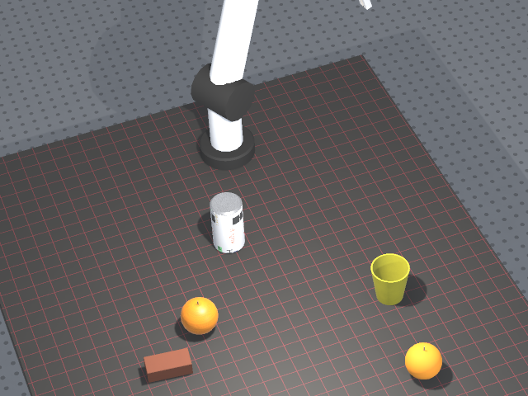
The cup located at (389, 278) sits 3.21 m from the camera.
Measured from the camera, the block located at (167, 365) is 3.07 m away.
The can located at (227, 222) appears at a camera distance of 3.24 m.
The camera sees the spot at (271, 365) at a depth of 3.10 m.
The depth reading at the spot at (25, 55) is 4.92 m.
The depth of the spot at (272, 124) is 3.58 m.
